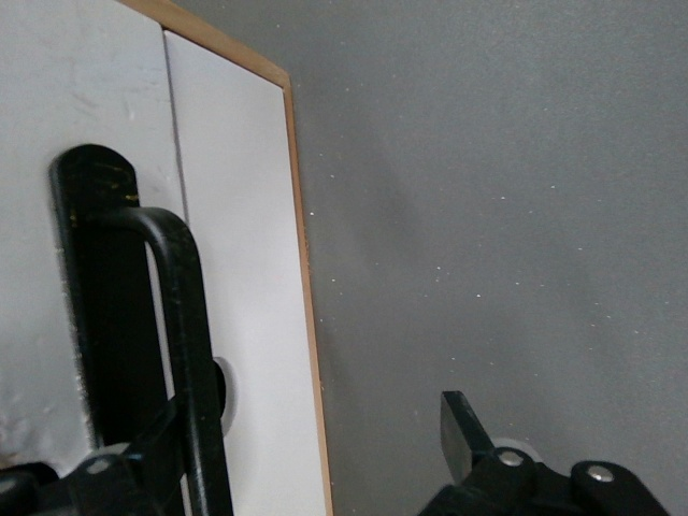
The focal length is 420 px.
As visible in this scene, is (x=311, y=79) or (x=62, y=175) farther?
(x=311, y=79)

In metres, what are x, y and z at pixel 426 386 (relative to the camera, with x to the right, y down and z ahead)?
(0.052, 0.081, 0.272)

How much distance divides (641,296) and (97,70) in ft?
0.887

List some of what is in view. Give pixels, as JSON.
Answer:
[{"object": "black wire handle", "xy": [188, 355]}]

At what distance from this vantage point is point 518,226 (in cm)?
23.9

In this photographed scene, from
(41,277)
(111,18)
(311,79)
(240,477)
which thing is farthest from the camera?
(311,79)

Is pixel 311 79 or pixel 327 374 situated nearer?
pixel 311 79

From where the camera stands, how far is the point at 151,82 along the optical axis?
16.1cm

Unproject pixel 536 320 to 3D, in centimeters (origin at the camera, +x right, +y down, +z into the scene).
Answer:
(11.1, 3.4, 24.3)

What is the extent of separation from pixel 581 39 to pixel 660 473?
0.242 metres

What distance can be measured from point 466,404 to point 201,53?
0.610 feet

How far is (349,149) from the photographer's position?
26.6 centimetres

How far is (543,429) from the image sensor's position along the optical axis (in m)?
0.251

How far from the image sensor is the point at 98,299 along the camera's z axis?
133 millimetres

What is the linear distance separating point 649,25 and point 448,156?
11.3 centimetres

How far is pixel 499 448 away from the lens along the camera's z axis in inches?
4.44

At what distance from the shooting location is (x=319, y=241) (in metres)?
0.283

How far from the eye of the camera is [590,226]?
0.226 meters
